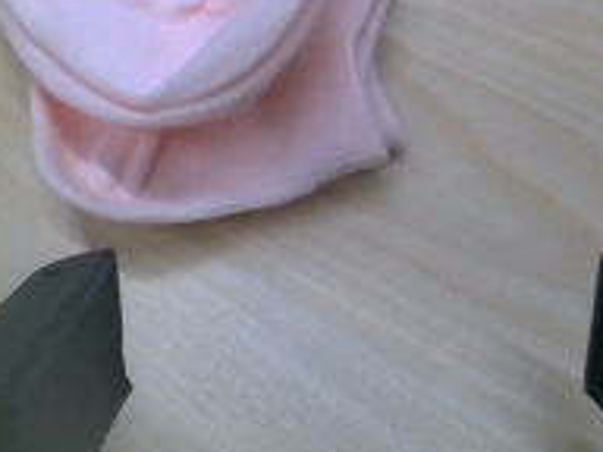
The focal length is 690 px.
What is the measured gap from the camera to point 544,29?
0.166 m

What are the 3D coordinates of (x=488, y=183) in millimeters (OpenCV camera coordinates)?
(39, -9, 143)

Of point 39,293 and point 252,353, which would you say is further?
point 252,353

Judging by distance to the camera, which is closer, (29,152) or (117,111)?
(117,111)

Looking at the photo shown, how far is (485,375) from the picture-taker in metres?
0.120

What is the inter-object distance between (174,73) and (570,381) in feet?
0.292

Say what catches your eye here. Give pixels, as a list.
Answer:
- pink cloth (199, 45)

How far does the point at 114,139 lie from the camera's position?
14.1 cm

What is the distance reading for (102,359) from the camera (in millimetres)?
88

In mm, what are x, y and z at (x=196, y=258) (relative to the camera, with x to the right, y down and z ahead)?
(-21, 7, 139)

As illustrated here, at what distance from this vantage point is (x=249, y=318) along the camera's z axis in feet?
0.429

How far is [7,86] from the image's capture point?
0.571 feet

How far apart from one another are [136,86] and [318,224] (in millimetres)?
45

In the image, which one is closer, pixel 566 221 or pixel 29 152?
pixel 566 221

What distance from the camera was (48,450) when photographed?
2.72 inches

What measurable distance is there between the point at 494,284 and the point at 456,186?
2.4 centimetres

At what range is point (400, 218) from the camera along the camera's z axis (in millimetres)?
140

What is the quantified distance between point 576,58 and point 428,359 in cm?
8.3
